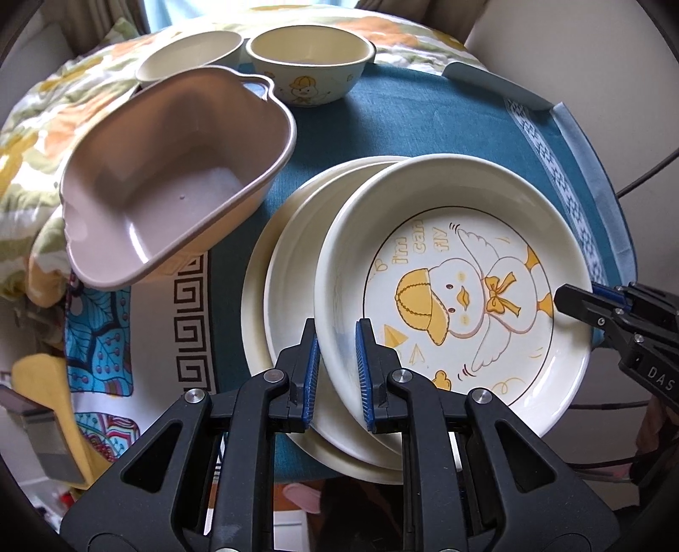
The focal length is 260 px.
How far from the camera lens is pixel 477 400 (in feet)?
0.202

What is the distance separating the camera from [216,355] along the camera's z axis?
14.0cm

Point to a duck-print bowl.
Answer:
(310, 64)

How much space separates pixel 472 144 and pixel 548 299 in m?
0.186

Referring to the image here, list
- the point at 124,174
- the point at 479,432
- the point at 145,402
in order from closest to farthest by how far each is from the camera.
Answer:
the point at 479,432
the point at 145,402
the point at 124,174

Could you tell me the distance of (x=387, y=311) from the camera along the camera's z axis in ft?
0.419

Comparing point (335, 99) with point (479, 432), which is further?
point (335, 99)

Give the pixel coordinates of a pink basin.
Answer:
(170, 178)

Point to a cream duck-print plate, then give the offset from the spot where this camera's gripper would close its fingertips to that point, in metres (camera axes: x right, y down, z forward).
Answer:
(458, 293), offset (0.068, -0.016, 0.006)

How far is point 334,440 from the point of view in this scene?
89mm

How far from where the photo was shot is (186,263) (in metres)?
0.137

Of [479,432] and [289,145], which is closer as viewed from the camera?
[479,432]

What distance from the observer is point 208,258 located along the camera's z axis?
16.1 centimetres

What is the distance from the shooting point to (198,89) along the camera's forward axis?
0.493 feet

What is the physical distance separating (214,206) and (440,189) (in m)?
0.155

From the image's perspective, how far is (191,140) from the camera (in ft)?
0.586

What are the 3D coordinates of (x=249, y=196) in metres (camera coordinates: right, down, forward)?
(-0.041, -0.030, 0.112)

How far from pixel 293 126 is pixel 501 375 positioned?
0.600 ft

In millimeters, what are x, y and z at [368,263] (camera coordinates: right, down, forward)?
(16, 1, 138)

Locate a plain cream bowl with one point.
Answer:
[191,55]

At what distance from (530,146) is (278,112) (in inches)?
13.54
